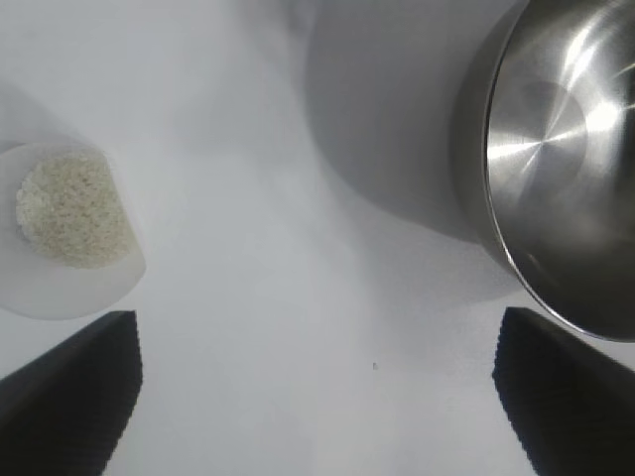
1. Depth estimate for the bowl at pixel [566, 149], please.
Its depth is about 338 mm.
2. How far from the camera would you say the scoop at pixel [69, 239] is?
It's 270 mm away.
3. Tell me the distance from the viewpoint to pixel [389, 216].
Roughly 331 mm from the viewpoint.
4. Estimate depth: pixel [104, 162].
Estimated at 267 mm.
